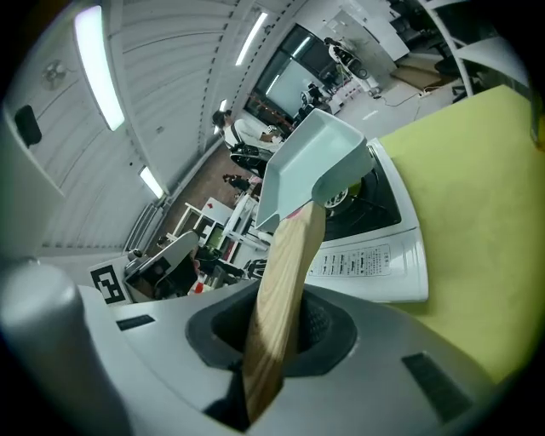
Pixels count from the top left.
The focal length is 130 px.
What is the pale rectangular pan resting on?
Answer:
The pale rectangular pan is on the portable stove.
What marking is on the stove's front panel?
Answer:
The front panel has a printed label with small dark text.
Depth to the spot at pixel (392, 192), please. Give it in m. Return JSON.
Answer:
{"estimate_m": 0.17}
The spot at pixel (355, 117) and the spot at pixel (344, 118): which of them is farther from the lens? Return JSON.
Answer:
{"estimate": "spot at pixel (344, 118)"}
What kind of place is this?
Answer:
It looks like an indoor lab or workshop with desks, chairs and equipment.
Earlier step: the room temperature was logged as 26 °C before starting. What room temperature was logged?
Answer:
26 °C
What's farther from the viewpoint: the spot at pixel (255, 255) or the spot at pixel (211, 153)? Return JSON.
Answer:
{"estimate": "spot at pixel (211, 153)"}
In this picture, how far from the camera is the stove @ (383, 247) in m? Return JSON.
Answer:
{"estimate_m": 0.14}
